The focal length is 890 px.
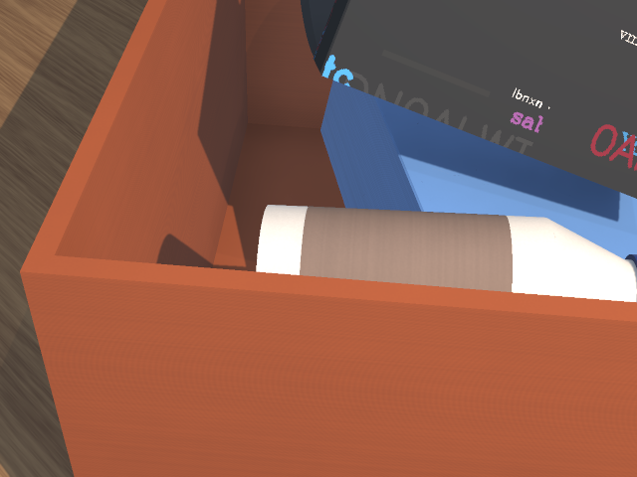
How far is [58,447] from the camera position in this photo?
47.4cm

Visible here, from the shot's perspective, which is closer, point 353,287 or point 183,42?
point 353,287

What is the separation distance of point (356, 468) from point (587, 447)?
0.079 metres

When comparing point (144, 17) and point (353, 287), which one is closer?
point (353, 287)

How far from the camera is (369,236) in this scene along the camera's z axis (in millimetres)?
310

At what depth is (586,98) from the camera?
36.5 cm

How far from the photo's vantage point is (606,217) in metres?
0.413

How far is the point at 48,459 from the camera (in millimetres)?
468

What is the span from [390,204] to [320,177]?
0.745 ft

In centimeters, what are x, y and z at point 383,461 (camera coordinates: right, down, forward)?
(2.3, 7.7, 30.9)

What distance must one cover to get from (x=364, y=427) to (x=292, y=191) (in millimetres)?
354

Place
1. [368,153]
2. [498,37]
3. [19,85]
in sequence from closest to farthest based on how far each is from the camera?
[498,37] < [368,153] < [19,85]

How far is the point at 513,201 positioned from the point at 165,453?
0.634 ft

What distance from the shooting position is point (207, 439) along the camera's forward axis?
0.309m

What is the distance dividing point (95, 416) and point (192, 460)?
3.9cm

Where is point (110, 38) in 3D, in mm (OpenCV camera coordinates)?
(-184, -178, 791)

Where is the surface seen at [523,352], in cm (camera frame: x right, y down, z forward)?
(6.1, 3.4, 26.6)

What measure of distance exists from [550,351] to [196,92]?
27.0cm

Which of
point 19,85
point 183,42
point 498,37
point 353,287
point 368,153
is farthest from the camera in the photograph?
point 19,85

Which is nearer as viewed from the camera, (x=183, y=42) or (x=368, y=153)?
(x=183, y=42)

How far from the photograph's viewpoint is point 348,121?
0.489m

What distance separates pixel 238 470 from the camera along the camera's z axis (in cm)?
32.0

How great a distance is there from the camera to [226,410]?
0.975 feet
